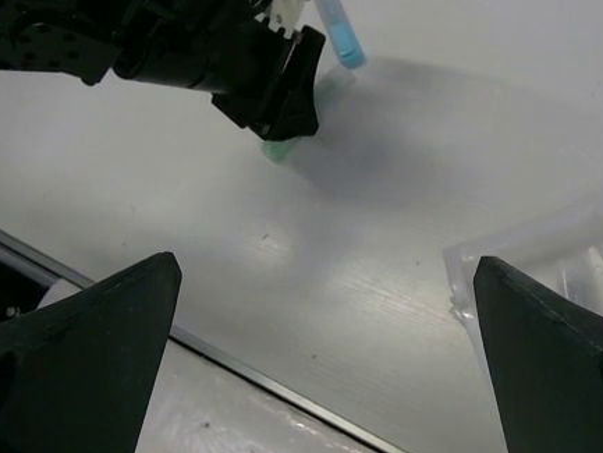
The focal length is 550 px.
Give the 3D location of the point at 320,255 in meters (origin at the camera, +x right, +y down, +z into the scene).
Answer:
(0.018, 0.025, 0.486)

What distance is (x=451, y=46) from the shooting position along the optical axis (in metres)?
0.504

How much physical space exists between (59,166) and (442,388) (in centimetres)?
49.7

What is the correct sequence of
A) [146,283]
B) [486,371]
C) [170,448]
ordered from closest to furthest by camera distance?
[146,283]
[486,371]
[170,448]

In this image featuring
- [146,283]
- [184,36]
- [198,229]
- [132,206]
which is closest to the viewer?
[146,283]

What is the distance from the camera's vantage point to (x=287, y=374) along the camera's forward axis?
1.520ft

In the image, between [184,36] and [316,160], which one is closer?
[184,36]

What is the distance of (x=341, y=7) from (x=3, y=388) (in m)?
0.554

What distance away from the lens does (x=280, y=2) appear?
0.391 meters

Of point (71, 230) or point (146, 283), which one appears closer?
point (146, 283)

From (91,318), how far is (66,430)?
0.019 m

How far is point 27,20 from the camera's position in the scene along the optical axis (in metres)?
0.308

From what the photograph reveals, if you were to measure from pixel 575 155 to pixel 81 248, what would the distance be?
1.621 feet

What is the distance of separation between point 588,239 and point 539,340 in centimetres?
33.9

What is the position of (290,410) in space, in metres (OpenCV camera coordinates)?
(-0.008, 0.148, 0.451)

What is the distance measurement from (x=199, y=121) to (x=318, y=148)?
14.8 centimetres

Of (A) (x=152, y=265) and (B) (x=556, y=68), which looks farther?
(B) (x=556, y=68)

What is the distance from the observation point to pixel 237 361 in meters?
0.485

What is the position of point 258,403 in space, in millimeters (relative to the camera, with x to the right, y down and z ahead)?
(-35, 146, 463)

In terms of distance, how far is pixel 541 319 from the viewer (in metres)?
0.097

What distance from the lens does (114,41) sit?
13.13 inches

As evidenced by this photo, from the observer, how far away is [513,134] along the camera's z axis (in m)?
0.453

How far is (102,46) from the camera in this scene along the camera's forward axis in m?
0.331
